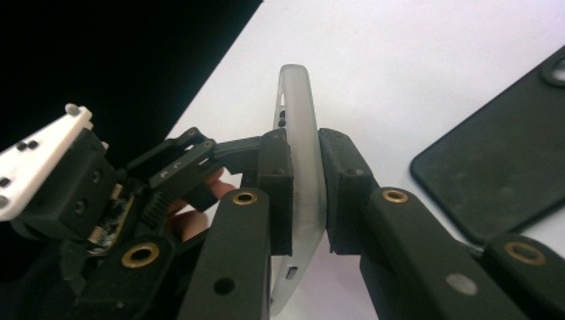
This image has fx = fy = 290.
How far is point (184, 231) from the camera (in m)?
0.207
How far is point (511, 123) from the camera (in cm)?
18.9
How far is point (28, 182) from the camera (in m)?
0.121
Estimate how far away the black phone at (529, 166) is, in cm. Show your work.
True size ≈ 7.7 cm
Edge pixels: (483, 105), (558, 205)
Size in the image = √((558 − 483)² + (205 − 105)²) = 125 px
Depth = focal length × true size / size in the image = 290 × 7.7 / 125 = 17.9 cm
